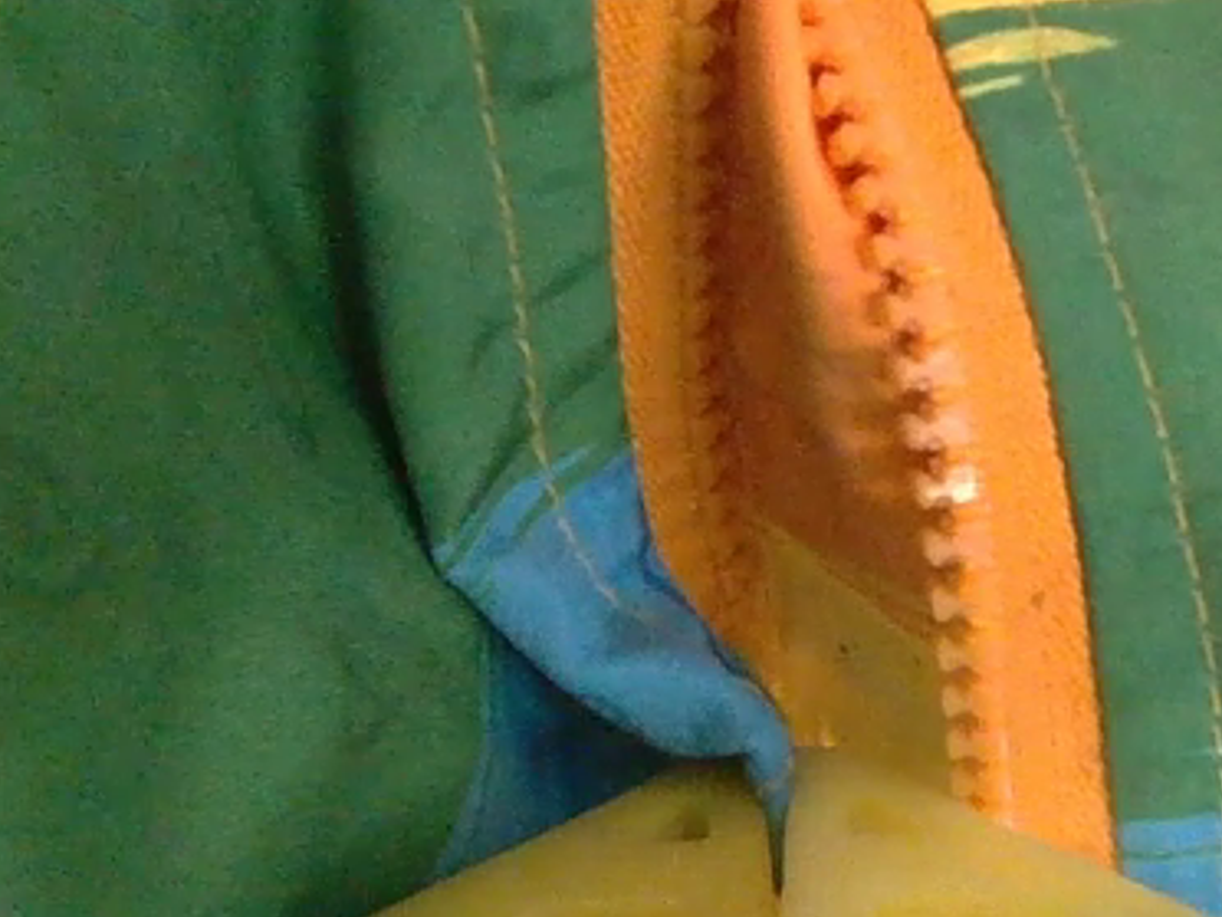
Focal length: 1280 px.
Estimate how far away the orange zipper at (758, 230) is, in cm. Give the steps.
True span ≈ 2.3 cm
Edge pixels: (616, 257), (987, 187)
Span in pixels = √((987 − 616)² + (257 − 187)²) = 378 px
Distance = focal length × true span ÷ span in pixels = 1280 × 2.3 ÷ 378 = 7.8 cm
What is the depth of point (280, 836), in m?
0.07
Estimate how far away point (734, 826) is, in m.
0.08
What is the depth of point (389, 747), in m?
0.07
